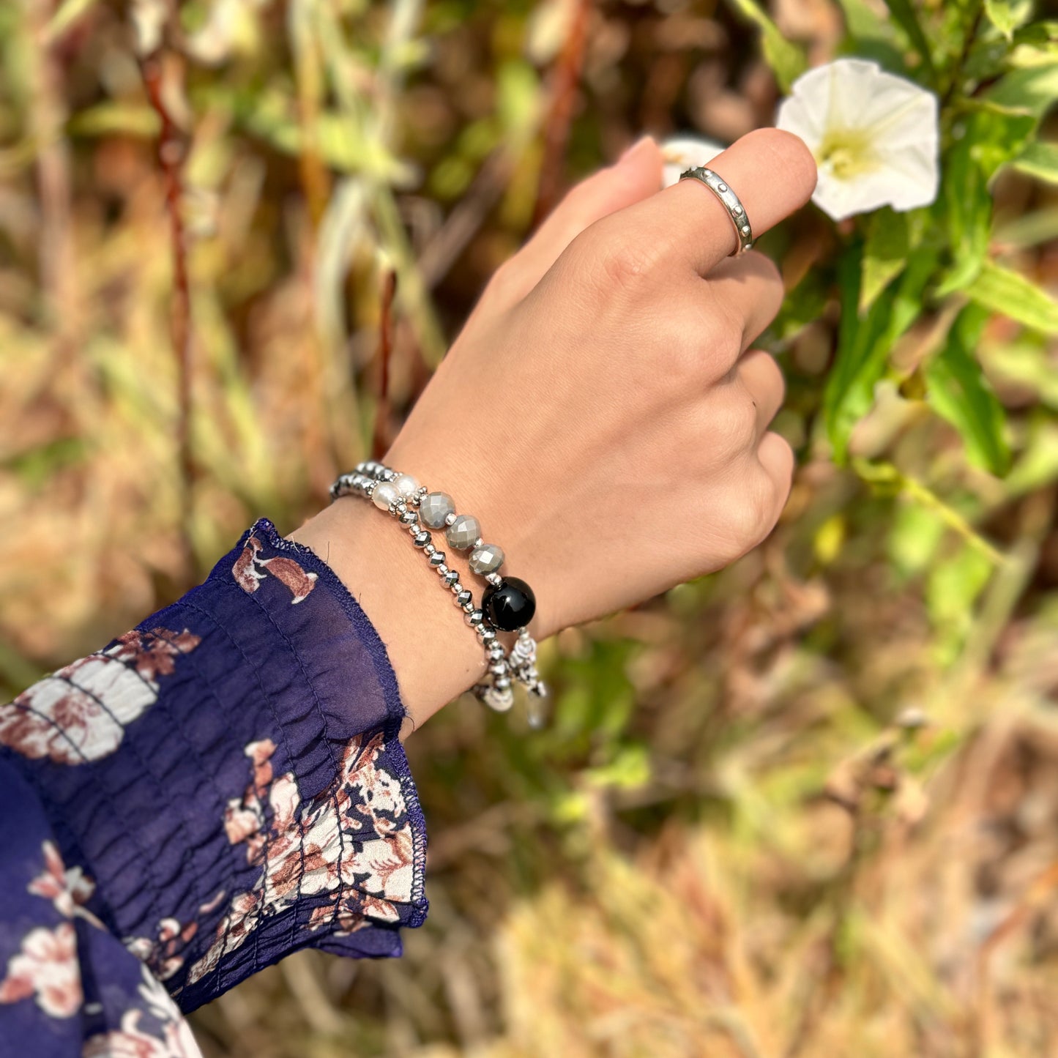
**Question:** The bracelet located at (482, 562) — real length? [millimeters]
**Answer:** approx. 67 millimeters

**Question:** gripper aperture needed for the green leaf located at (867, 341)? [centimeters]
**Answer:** approx. 1.3 centimeters

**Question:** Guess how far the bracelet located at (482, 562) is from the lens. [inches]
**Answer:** approx. 12.6 inches

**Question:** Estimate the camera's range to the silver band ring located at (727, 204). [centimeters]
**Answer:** approx. 31.4 centimeters

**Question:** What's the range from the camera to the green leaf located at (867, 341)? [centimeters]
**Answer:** approx. 35.6 centimeters

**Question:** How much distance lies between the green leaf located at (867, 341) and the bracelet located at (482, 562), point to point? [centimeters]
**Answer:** approx. 10.9 centimeters

